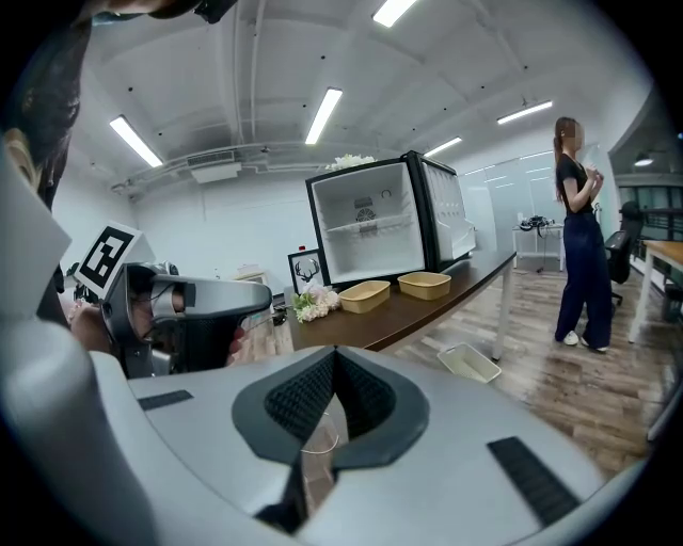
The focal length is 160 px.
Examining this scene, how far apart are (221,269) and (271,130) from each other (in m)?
3.093

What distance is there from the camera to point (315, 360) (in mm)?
87

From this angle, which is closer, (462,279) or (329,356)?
(329,356)

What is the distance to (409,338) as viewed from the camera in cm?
33.5

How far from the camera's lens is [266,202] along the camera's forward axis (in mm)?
3254

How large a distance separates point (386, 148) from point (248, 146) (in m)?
3.645

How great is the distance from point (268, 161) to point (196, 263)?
2.701 metres

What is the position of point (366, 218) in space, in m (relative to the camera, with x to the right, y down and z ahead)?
(0.141, -0.254, 0.789)

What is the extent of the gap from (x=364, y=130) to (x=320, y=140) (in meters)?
1.123

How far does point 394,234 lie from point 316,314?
0.568m

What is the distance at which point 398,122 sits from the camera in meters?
2.990

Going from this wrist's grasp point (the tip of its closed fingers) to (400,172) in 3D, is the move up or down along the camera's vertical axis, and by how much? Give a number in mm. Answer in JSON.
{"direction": "up", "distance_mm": 442}

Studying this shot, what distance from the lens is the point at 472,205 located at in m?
3.460

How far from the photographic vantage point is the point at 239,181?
3021mm

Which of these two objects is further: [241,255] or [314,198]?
[241,255]

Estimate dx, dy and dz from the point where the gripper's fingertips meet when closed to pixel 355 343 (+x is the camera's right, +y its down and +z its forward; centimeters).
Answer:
(4.2, 10.0, 20.0)

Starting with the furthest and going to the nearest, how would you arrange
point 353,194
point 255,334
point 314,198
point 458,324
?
point 255,334 > point 458,324 > point 353,194 > point 314,198

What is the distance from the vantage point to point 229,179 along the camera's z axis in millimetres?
2939

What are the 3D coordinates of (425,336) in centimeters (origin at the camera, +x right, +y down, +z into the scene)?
(81.4, 64.3, 134.5)

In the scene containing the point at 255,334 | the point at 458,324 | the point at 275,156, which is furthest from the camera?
the point at 275,156

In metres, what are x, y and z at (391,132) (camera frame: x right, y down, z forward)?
(1.384, -3.580, 3.407)

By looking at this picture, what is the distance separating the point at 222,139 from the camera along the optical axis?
2.225 meters

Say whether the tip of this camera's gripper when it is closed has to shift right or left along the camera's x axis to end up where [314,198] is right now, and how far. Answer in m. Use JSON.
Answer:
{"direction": "left", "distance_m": 0.091}

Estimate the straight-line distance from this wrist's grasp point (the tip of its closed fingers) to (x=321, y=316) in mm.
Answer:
368

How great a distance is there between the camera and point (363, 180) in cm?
64.0

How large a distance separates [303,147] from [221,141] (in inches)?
69.21

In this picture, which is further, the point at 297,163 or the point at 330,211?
the point at 297,163
